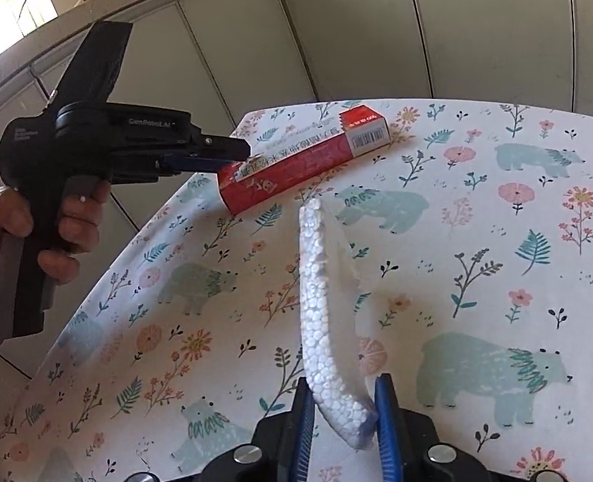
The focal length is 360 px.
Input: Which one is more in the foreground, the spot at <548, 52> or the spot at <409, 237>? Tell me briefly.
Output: The spot at <409, 237>.
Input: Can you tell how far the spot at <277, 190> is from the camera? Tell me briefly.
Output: It's about 27.3 cm away.
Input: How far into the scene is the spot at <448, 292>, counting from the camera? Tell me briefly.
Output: Looks like 16.0 cm.
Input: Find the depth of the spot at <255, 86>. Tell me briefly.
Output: Roughly 89.8 cm.
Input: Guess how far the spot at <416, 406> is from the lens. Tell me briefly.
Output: It's 12.7 cm away.
